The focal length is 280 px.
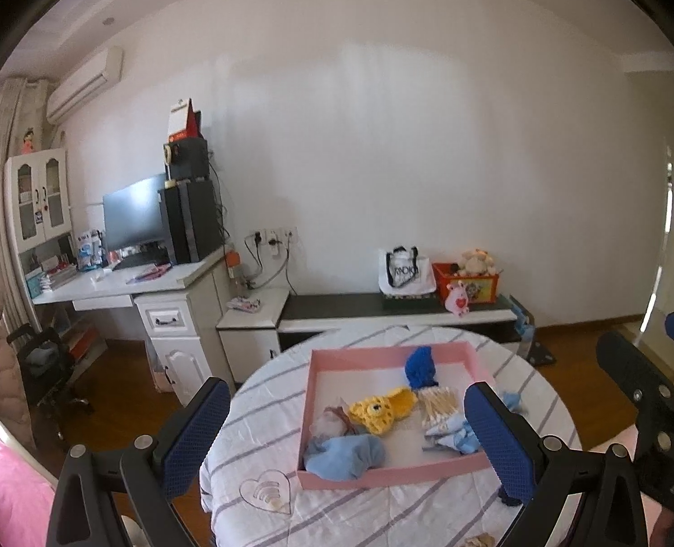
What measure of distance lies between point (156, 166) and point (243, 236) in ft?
2.629

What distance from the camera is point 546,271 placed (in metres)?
1.625

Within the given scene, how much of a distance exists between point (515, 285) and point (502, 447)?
1991mm

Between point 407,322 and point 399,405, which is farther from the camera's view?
point 407,322

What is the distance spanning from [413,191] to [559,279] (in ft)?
4.357

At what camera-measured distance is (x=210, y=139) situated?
4.645 ft

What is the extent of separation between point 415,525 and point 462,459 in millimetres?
106

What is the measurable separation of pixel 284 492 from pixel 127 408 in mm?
1697

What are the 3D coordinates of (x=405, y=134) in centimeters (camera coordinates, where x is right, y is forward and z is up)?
(36.5, 139.6, 77.8)

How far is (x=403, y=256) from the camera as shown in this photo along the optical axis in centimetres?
150.1

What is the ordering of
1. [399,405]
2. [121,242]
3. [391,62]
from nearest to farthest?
[399,405]
[391,62]
[121,242]

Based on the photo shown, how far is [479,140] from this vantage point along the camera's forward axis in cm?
137.7

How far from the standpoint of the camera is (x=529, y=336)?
140.5 centimetres

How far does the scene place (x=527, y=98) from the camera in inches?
48.82

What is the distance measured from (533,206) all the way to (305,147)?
1453mm

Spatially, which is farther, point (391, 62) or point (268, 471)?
point (391, 62)

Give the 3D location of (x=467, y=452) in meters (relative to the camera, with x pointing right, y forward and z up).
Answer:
(0.169, 0.283, -0.227)

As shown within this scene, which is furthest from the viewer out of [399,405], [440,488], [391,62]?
[391,62]

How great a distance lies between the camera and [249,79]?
1.299 metres

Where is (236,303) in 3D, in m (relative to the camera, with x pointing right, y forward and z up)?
(-0.561, 1.498, -0.156)

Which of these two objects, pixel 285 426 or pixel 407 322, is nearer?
pixel 285 426

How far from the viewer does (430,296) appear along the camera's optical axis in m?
1.535

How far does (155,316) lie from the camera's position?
3.741 feet
